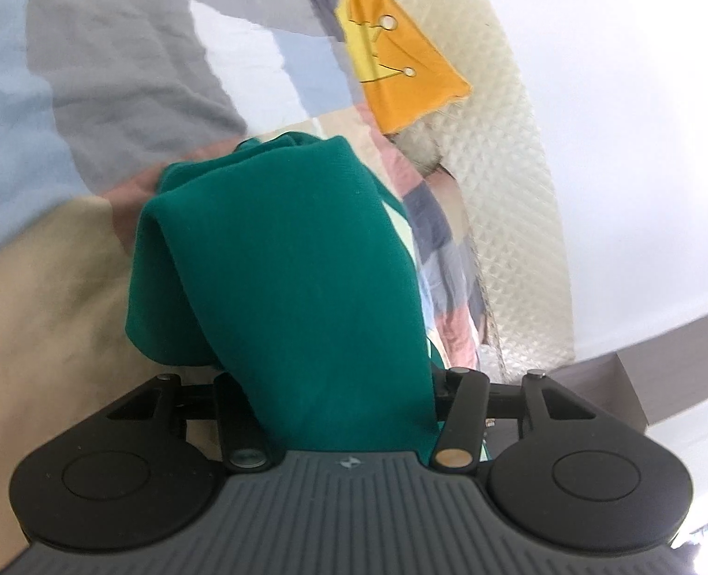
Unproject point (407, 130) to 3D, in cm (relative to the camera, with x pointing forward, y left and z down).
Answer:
(105.7, -17.6, -51.5)

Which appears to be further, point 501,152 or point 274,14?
point 501,152

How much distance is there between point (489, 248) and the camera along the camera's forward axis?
1.199 m

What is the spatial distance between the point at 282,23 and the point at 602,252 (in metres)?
1.415

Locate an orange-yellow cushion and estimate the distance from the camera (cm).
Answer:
[399,70], 83.1 cm

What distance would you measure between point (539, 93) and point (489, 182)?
1.315 feet

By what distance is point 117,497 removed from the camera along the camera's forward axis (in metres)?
0.043

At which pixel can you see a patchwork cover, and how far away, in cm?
(120,89), 16.7 cm

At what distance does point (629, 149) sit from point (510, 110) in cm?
56.5

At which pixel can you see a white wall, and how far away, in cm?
(632, 121), 91.3 cm

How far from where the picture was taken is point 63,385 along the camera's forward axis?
114mm

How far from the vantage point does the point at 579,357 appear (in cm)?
144.2

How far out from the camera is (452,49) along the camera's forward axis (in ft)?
2.974

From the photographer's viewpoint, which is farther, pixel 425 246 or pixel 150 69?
pixel 425 246

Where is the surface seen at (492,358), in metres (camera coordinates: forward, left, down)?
(1.421, -0.601, 0.314)

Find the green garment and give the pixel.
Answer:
[288,270]

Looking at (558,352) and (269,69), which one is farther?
(558,352)

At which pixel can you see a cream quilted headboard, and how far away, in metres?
[507, 177], 1.081 metres

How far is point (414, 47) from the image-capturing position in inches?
32.60

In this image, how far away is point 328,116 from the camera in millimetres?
542

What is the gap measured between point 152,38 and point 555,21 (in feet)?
4.340

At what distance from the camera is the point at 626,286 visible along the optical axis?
1231 millimetres
